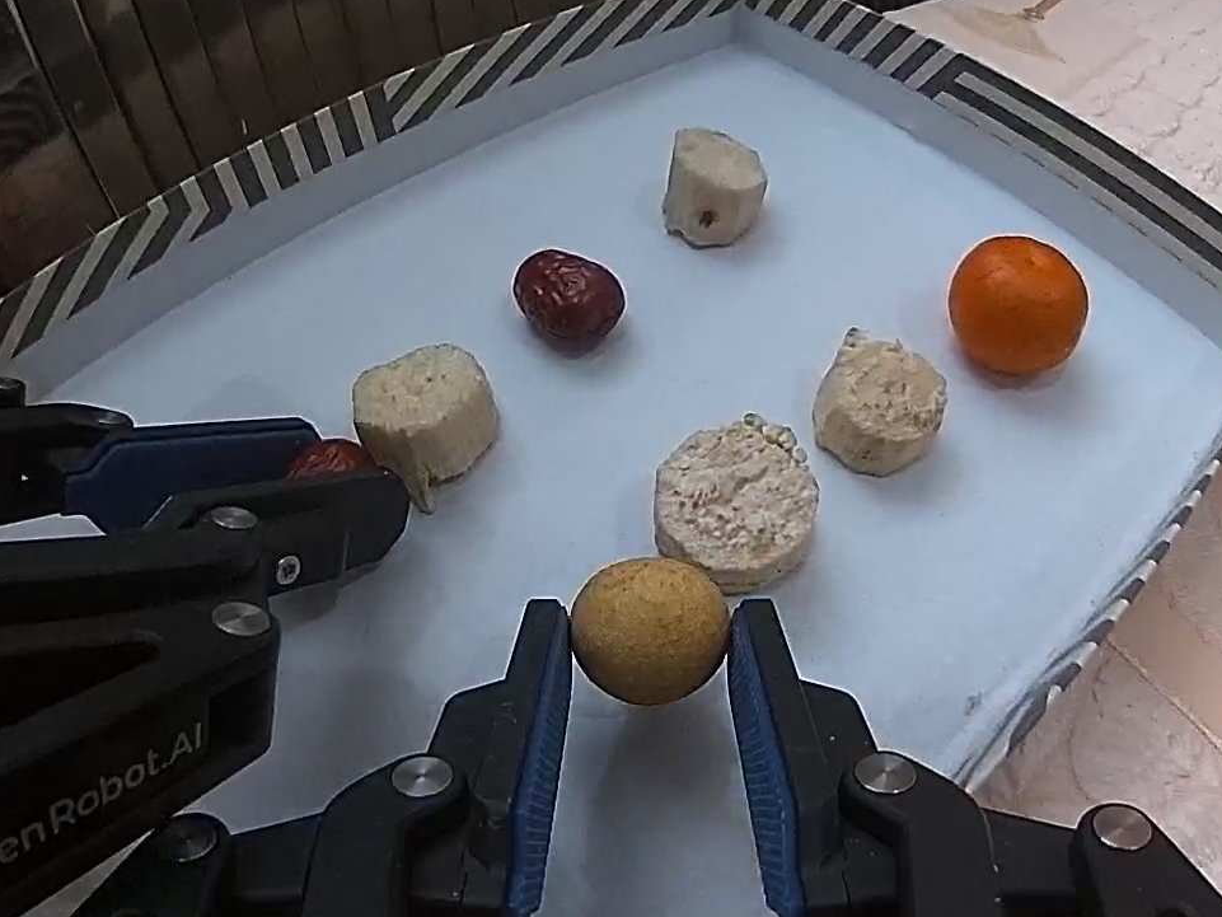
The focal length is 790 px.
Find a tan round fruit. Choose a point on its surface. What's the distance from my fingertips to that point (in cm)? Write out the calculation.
Where the fingertips would meet: at (639, 643), depth: about 12.9 cm
Tan round fruit: at (645, 617), depth: about 11.2 cm
Ahead = object depth - fingertip depth = 11.2 - 12.9 = -1.7 cm
Right of the fingertips: about 0.1 cm
Down from the fingertips: about -0.9 cm
Distance = sqrt(ahead^2 + right^2 + down^2) = sqrt((-1.7)^2 + 0.1^2 + (-0.9)^2) = 1.9 cm
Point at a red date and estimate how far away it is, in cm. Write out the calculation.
Pixel: (567, 296)
Edge pixels: (528, 256), (607, 335)
Apparent size = sqrt((607 - 528)^2 + (335 - 256)^2) = 112 px
True size: about 2.7 cm
Depth = focal length * true size / apparent size = 790 * 2.7 / 112 = 19.0 cm
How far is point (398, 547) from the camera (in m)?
0.156
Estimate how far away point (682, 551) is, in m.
0.137
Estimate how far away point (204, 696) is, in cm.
6.9
